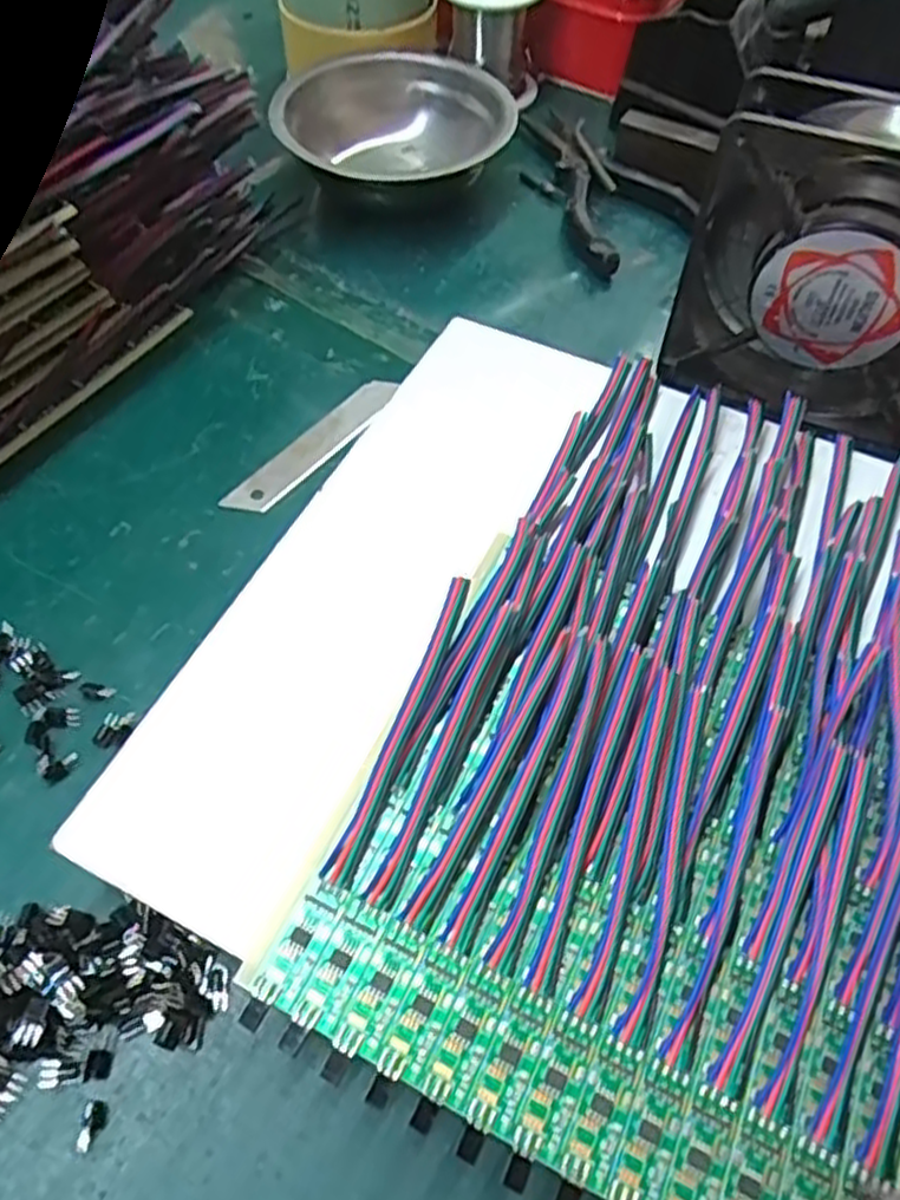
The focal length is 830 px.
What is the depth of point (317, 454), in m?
0.356
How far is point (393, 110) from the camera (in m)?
0.440
